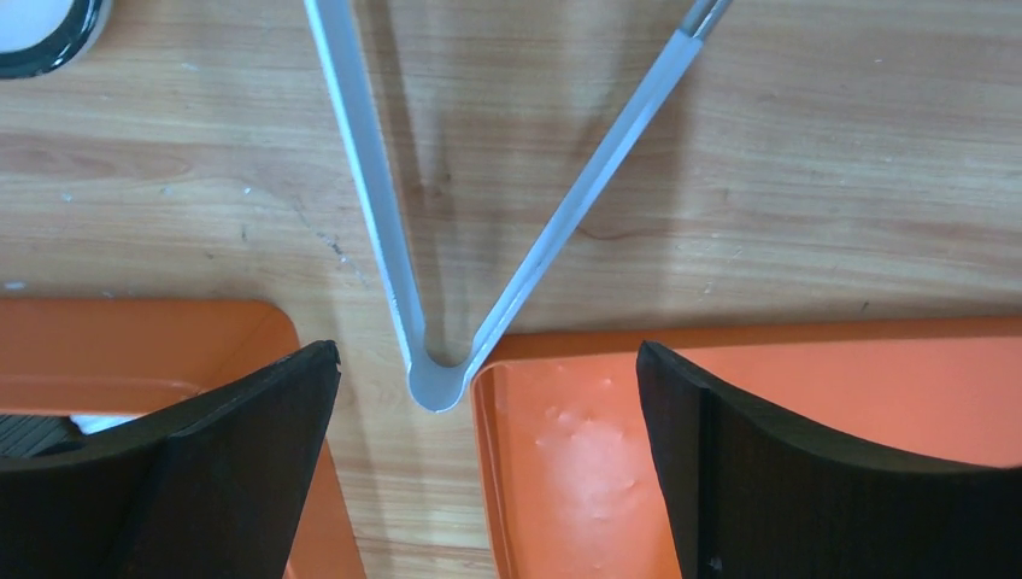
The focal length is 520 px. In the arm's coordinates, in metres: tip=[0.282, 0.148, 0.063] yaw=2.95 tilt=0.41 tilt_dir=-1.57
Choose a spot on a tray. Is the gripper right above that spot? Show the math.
Tray: pixel (906, 382)
Where the gripper would land: (500, 286)
Gap right in the image ≈ 0.156 m
Gap up in the image ≈ -0.037 m
Image right, in the arm's axes = (cos(yaw), sin(yaw)) = (cos(2.95), sin(2.95)) = (-0.982, 0.190)
Image up, in the arm's axes = (-sin(yaw), cos(yaw)) = (-0.190, -0.982)
Move = gap right × image right + gap up × image up = 0.156 × (-0.982, 0.190) + (-0.037) × (-0.190, -0.982) = (-0.146, 0.066) m
Target = tip + move = (0.282, 0.148) + (-0.146, 0.066) = (0.136, 0.214) m
Distance to move = √((-0.146)² + 0.066²) = 0.160 m
Lined up (within 0.02 m)? 0.160 ≥ 0.02, so no
